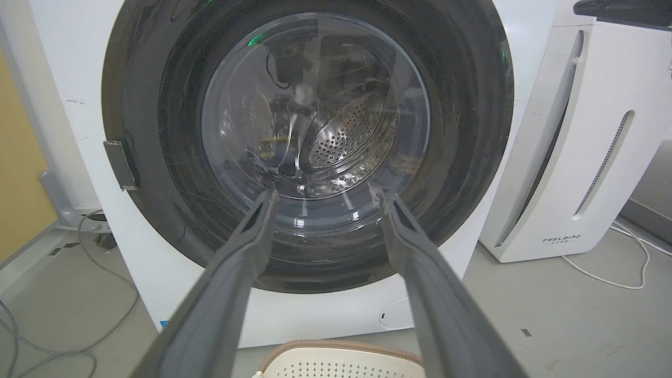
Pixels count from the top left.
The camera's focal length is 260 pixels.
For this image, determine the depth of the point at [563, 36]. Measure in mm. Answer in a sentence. Seen from the camera, the point at [563, 36] lies at a depth of 548 mm.
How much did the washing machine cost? I can't tell the washing machine's price from this photo.
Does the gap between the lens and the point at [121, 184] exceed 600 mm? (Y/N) N
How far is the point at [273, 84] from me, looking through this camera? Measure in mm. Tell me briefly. The scene depth at the point at [273, 84] is 338 mm.
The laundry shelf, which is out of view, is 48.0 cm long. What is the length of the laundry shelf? The laundry shelf is 48.0 cm long.
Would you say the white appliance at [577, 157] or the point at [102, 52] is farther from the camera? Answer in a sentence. Checking the white appliance at [577, 157] against the point at [102, 52], the farther from the camera turns out to be the white appliance at [577, 157].
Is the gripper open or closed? The gripper is open, with a gap between its two fingers.
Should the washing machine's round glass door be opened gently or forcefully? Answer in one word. Gently
